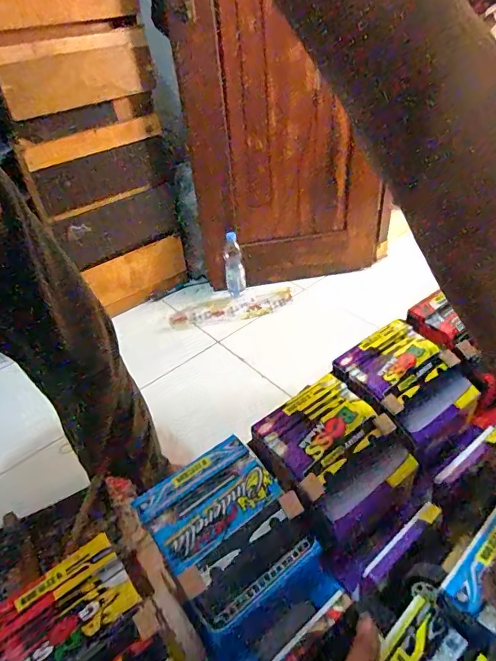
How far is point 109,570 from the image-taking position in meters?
0.423

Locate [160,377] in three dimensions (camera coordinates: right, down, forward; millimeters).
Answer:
(-261, 140, 1307)

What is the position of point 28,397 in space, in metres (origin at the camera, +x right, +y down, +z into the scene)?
(-0.721, 0.221, 1.434)

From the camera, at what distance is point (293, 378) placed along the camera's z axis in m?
1.318

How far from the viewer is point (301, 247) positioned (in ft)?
5.040

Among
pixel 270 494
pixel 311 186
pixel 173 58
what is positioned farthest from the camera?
pixel 311 186

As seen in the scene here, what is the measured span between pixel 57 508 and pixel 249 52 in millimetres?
1130

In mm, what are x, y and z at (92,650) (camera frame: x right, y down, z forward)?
(-135, 278, 380)

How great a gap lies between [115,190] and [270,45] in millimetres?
563

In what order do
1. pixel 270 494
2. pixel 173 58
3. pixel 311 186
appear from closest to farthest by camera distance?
pixel 270 494 < pixel 173 58 < pixel 311 186

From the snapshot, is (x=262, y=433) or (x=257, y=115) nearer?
(x=262, y=433)

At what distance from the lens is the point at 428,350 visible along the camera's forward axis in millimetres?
624

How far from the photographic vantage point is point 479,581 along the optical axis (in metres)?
0.387

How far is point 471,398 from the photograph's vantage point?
0.595 m

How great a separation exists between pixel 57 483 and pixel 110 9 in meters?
1.277

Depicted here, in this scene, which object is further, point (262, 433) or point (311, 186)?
point (311, 186)

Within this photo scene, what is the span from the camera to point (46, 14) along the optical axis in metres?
0.980

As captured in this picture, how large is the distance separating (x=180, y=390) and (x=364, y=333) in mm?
606

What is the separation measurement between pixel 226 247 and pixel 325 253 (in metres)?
0.372

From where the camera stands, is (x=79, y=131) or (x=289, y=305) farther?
(x=289, y=305)

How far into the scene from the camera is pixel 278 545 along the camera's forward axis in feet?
1.485

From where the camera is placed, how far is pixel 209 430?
4.109 ft

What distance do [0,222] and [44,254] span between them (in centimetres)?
6.6
